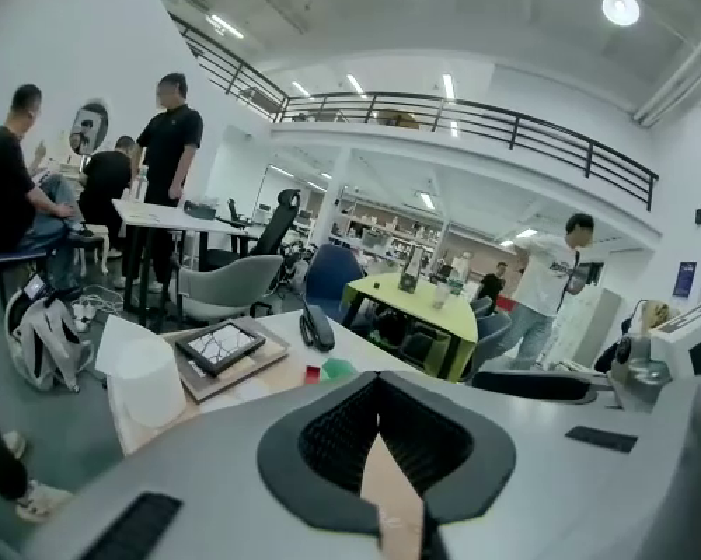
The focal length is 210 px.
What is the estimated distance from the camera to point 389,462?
28.6cm

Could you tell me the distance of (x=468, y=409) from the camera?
59mm

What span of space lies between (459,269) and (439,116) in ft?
10.682

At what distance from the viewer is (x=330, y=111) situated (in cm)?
366.1

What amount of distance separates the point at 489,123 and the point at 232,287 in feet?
13.072

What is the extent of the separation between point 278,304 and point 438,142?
3.071 meters

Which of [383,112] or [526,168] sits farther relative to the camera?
[383,112]

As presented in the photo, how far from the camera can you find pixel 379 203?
12.926ft

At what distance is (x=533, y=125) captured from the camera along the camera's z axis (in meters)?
2.107

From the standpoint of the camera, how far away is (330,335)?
567 mm

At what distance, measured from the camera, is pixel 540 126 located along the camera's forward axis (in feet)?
6.754

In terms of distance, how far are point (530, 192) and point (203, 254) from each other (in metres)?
3.803

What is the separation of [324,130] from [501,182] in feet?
10.482

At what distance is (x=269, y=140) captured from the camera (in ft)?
13.678

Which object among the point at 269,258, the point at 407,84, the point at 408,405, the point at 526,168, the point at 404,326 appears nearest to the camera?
the point at 408,405

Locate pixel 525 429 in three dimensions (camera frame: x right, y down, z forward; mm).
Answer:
(49, 45, 42)

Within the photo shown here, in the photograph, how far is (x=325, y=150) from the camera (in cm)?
384.5

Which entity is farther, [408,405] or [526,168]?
[526,168]

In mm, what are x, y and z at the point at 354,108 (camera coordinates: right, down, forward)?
(-9, -3315, 3391)

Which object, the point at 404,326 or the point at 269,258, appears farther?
the point at 404,326

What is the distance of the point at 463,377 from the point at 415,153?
311.9 centimetres

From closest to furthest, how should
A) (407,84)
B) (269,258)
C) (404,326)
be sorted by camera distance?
(269,258), (404,326), (407,84)

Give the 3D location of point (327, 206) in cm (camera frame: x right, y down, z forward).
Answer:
(-42.3, -129.6, 361.5)
